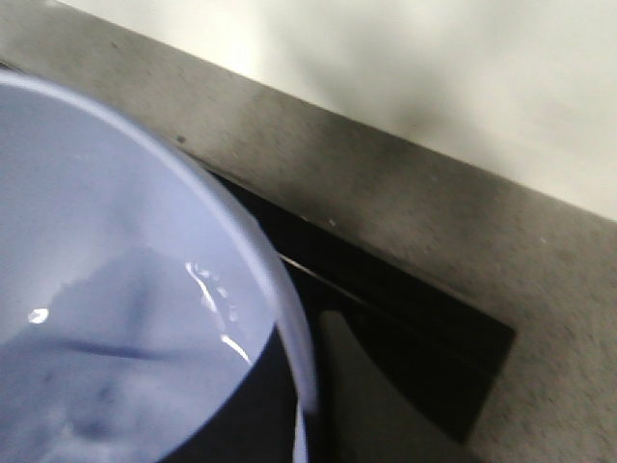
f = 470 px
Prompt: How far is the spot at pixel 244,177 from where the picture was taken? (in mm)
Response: Close to 428 millimetres.

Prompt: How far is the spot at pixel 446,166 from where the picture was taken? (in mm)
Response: Close to 391 millimetres.

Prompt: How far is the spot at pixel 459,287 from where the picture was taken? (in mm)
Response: Close to 348 millimetres.

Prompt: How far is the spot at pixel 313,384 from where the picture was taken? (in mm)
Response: Close to 94 millimetres.

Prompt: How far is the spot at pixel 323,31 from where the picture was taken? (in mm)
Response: Close to 345 millimetres.

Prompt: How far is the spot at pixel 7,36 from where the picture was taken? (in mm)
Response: Close to 590 millimetres.

